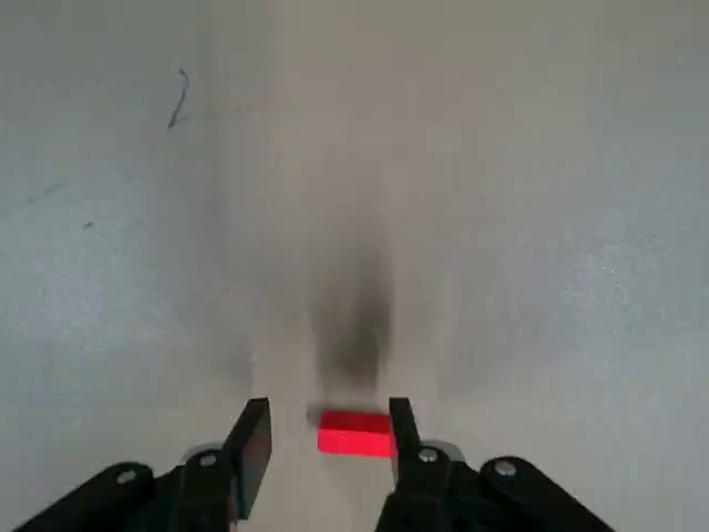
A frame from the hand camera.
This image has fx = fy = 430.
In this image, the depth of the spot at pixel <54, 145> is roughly 160 millimeters.
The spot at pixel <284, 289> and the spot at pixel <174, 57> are 91 millimeters apart.
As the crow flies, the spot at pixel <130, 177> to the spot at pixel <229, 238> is 44 millimeters.
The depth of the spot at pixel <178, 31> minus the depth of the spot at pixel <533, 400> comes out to -24 millimeters.
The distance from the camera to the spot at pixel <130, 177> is 161 millimeters.
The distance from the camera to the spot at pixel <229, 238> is 164 millimeters.
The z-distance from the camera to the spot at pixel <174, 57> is 149 millimeters.
